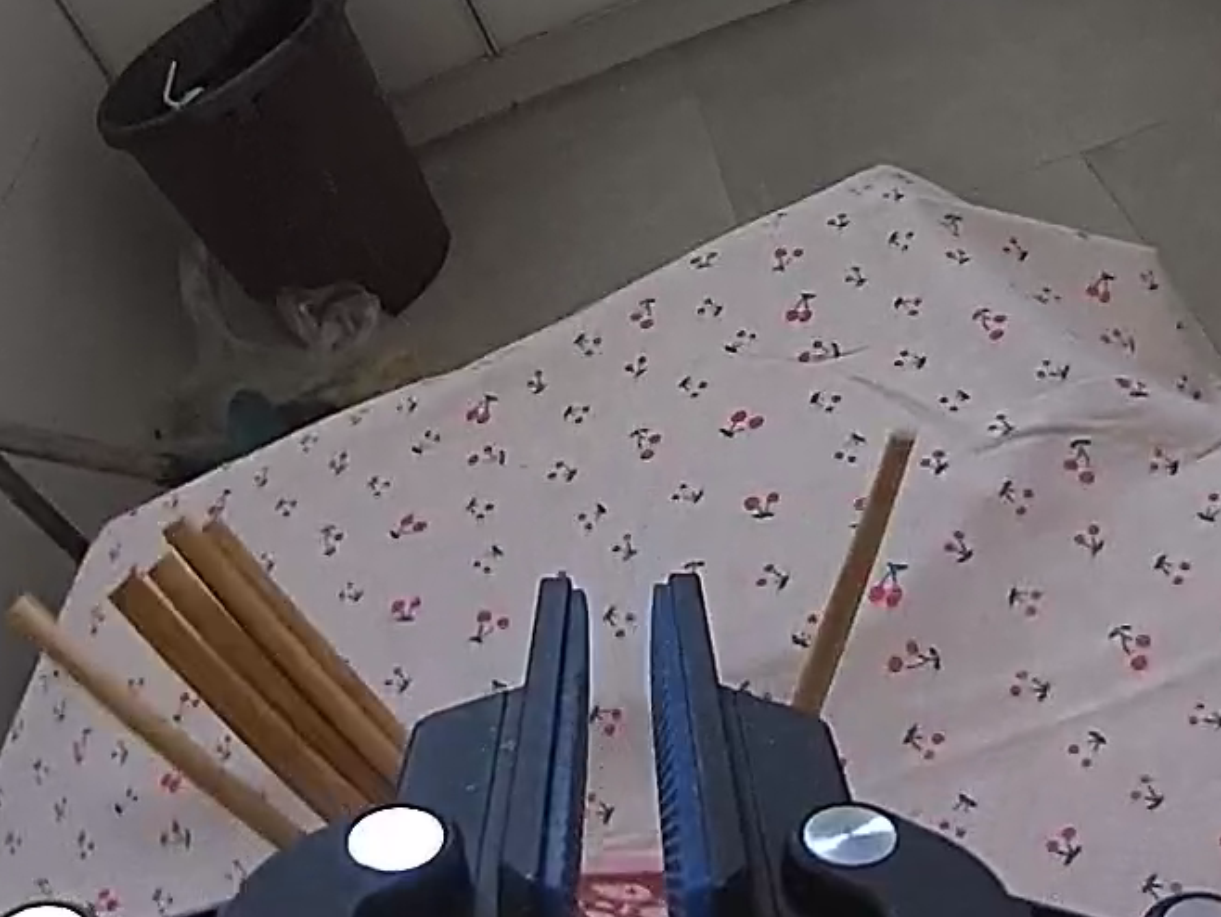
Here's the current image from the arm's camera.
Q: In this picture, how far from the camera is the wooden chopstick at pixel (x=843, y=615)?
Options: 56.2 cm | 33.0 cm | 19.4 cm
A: 19.4 cm
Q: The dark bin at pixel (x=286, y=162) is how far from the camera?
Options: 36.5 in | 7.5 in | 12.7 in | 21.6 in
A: 36.5 in
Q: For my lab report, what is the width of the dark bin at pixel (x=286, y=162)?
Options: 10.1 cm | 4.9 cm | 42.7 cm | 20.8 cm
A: 20.8 cm
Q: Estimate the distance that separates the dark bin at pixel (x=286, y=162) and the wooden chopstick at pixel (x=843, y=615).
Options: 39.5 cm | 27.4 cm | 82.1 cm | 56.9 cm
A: 82.1 cm
